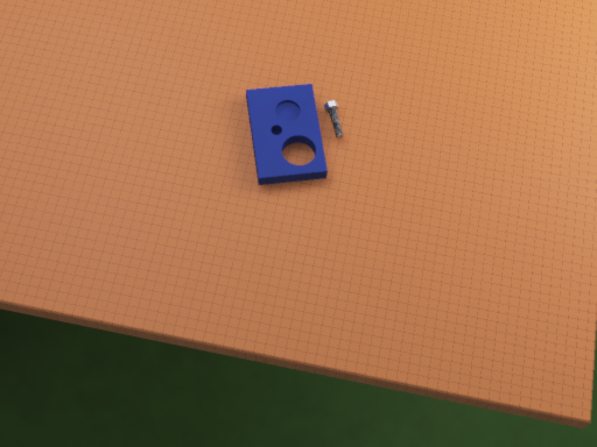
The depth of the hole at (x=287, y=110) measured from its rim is 0.2 in.
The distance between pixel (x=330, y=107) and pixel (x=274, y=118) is 2.9 in.
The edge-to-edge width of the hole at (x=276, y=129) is 0.6 in.
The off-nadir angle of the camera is 25°.
